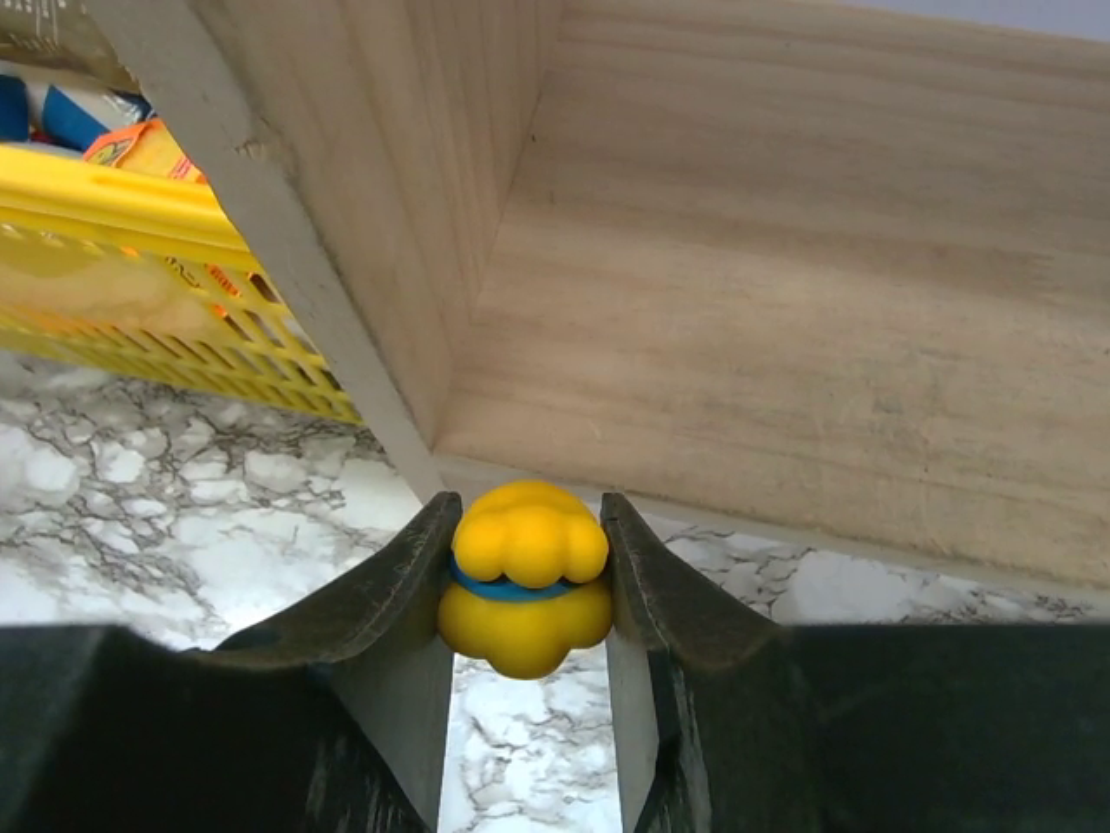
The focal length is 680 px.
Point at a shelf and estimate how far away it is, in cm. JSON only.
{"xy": [781, 313], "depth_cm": 19.6}
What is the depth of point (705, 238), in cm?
20.6
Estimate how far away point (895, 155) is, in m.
0.219
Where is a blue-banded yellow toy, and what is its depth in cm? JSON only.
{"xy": [521, 611], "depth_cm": 10.7}
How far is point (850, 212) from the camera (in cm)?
21.0
